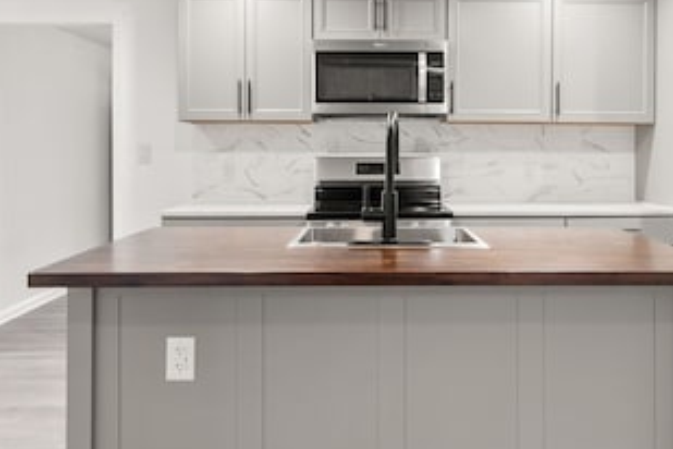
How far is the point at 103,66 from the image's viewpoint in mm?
9113

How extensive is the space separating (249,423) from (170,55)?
3513mm

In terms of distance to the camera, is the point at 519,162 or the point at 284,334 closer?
the point at 284,334

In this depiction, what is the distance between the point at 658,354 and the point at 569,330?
249 millimetres

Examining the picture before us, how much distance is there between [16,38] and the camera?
6.82m

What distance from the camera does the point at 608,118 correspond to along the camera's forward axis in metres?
5.15

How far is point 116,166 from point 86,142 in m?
3.44

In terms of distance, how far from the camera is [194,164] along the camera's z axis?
5.55 meters

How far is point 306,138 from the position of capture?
552cm

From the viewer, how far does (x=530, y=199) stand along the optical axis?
553 cm

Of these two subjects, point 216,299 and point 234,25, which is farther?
point 234,25

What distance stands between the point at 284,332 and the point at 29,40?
5.33 meters

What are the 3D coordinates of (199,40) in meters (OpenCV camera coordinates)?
(-0.74, -0.99, 5.13)

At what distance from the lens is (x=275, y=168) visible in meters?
5.54

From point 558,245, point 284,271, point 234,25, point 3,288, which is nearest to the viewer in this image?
point 284,271

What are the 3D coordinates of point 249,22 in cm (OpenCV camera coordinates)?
(-47, -108, 511)

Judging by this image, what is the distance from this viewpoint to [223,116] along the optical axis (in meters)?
5.15

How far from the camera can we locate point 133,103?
5.56m

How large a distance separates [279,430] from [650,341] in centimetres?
101

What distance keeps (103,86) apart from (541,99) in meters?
5.31

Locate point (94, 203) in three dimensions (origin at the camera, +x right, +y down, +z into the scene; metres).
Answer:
(-2.31, -0.20, 9.15)

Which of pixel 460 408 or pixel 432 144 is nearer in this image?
pixel 460 408

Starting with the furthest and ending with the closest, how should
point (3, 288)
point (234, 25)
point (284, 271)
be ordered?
point (3, 288), point (234, 25), point (284, 271)
